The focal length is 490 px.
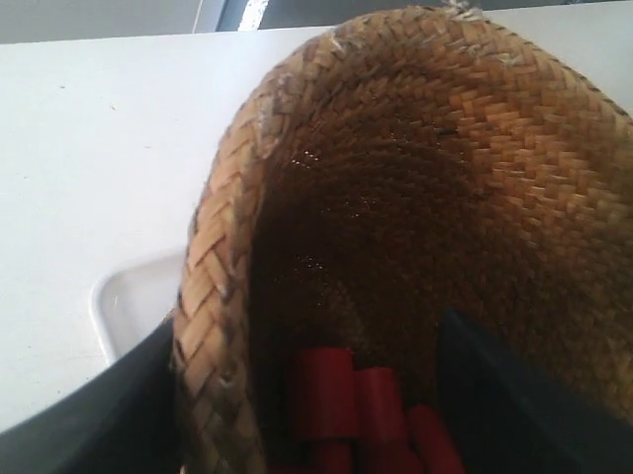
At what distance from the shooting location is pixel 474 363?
9.9 cm

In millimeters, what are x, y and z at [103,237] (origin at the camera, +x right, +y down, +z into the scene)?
(-162, 17, 376)

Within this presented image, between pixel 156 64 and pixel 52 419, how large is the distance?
1.584 ft

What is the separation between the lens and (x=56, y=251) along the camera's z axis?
1.171 feet

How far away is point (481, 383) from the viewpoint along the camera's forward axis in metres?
0.096

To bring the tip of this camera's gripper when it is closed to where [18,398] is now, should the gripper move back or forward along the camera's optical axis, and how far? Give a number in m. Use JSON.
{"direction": "forward", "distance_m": 0.179}

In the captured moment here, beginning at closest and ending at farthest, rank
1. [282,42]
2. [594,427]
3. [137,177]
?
[594,427], [137,177], [282,42]

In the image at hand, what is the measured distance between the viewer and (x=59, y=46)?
0.464 meters

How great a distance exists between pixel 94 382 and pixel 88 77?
1.440ft

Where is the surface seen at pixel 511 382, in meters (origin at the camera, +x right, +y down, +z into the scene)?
(0.033, 0.028, 0.083)

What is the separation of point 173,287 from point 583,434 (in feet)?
1.100

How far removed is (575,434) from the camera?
0.066m

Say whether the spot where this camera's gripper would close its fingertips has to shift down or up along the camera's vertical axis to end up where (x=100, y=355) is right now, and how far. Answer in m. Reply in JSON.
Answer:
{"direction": "down", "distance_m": 0.062}

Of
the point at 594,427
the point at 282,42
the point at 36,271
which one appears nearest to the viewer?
the point at 594,427

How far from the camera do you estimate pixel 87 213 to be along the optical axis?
382mm

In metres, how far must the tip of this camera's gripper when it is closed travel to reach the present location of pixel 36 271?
0.298

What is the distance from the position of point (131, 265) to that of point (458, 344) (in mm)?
312

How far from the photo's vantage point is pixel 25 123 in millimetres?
405

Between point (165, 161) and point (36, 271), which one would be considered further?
point (165, 161)

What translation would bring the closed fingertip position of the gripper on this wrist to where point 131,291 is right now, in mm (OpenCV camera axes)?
(-135, 24, 236)

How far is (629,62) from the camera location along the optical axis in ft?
2.614

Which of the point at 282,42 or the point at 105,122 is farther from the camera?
the point at 282,42

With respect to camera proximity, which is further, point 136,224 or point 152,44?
point 152,44

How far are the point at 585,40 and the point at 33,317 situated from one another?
866 millimetres

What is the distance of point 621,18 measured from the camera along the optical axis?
0.857m

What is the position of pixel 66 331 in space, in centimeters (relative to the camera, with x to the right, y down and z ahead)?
(-16.6, 7.8, 33.0)

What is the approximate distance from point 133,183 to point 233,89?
6.65 inches
